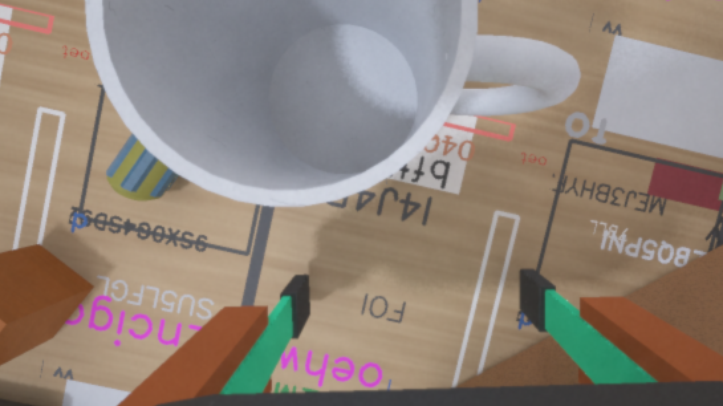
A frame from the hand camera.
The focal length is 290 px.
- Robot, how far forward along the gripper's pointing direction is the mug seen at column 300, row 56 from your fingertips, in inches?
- The mug seen at column 300, row 56 is 0.3in ahead.
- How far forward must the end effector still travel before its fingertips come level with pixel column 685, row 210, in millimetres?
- About 11mm, forward only.
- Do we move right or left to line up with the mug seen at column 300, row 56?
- Left, as far as I can tell.
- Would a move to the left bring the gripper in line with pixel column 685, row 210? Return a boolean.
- false
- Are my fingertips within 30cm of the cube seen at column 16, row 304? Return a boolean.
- true
